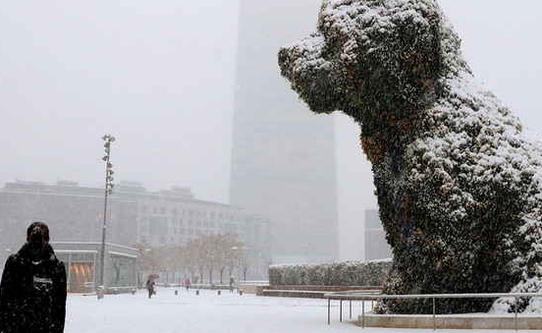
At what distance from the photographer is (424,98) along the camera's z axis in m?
13.1

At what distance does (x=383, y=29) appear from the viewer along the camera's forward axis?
12.6 metres

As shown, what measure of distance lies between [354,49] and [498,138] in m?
3.61

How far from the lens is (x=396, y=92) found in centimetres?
1286

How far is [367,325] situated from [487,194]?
3.75 metres

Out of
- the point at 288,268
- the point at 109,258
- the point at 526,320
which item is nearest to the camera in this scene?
the point at 526,320

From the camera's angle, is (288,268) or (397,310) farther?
(288,268)

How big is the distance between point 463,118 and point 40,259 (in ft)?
32.8

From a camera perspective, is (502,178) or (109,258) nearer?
(502,178)

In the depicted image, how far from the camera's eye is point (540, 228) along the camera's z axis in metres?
11.8

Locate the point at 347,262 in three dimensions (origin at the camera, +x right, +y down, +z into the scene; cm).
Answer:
(434, 548, 3335)

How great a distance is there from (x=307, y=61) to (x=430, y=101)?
9.49ft

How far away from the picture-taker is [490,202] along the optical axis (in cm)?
1194

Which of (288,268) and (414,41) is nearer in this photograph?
(414,41)

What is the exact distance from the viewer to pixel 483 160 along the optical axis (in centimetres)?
1213

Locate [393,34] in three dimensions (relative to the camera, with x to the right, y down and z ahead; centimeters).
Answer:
(259, -278, 1259)

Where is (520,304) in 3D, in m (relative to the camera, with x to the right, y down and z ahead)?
(5.03, 2.77, 11.67)

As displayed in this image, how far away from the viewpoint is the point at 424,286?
1220 cm

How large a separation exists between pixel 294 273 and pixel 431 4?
88.2 feet

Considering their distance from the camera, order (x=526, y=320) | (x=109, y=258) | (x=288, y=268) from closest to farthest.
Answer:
(x=526, y=320) < (x=288, y=268) < (x=109, y=258)

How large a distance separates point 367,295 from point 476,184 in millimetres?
3881

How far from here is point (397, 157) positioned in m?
13.2

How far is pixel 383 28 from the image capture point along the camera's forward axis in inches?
496
